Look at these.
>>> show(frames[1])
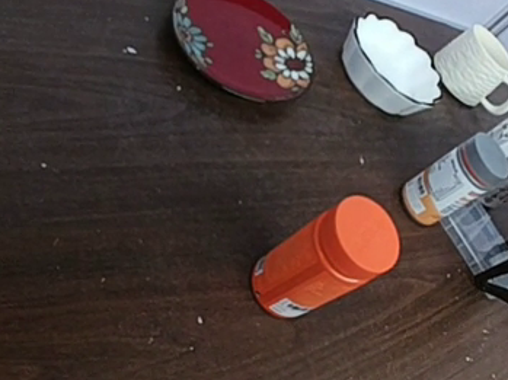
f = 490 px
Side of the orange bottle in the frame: right.
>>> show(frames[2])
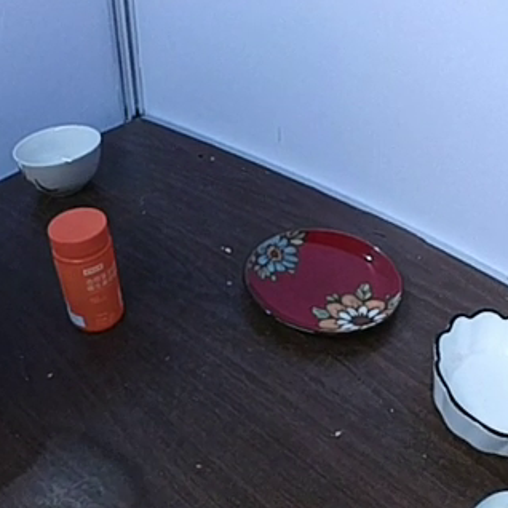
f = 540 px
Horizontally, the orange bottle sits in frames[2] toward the left.
